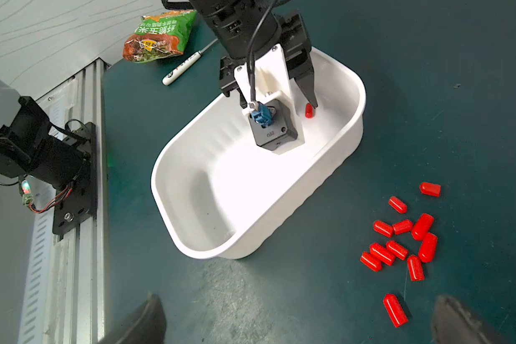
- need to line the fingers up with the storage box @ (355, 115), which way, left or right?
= right
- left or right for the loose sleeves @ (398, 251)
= right
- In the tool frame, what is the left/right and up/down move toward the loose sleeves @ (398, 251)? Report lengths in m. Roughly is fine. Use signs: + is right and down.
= 0.10, 0.11
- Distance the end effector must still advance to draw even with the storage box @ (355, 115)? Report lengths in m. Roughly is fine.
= 0.21
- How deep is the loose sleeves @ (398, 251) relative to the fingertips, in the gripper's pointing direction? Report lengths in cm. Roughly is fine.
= 14
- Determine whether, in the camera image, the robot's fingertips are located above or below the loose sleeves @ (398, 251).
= below
